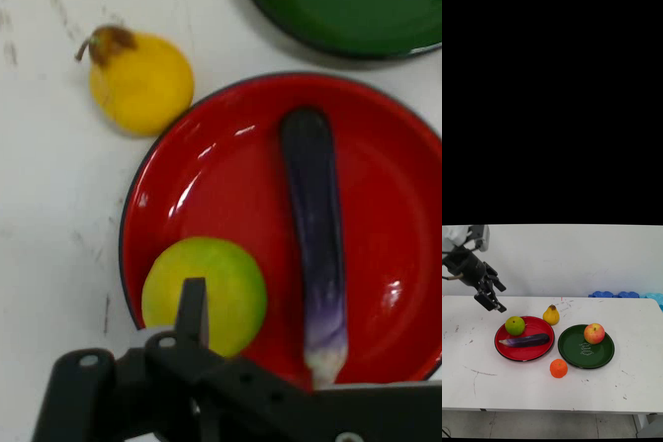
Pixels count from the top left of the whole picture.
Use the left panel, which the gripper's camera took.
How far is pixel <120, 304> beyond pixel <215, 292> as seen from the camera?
7.8 centimetres

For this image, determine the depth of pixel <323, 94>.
42.2 centimetres

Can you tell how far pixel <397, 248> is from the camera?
41.4 centimetres

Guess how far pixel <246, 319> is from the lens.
37.2 centimetres

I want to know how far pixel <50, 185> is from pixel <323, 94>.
21.7 centimetres

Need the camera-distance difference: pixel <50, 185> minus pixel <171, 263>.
9.3 centimetres

